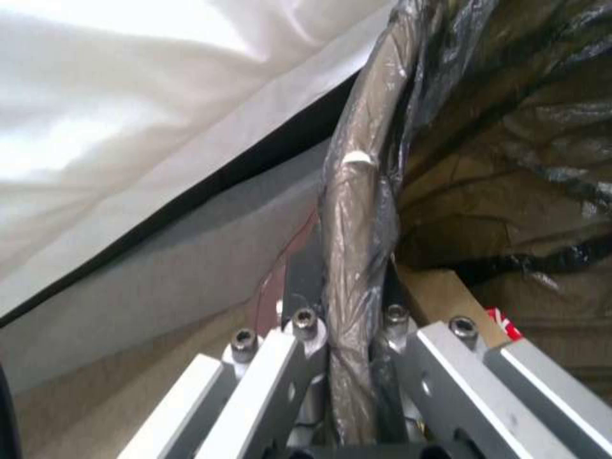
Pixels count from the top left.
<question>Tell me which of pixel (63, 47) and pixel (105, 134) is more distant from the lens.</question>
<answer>Pixel (105, 134)</answer>
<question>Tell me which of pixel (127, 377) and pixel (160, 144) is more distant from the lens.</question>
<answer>Pixel (127, 377)</answer>
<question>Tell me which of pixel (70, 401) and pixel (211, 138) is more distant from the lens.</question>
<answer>Pixel (70, 401)</answer>
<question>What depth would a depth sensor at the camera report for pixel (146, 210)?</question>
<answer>13 inches</answer>
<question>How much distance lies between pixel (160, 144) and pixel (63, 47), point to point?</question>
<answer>4 inches</answer>
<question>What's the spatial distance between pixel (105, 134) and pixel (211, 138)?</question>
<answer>4 inches</answer>
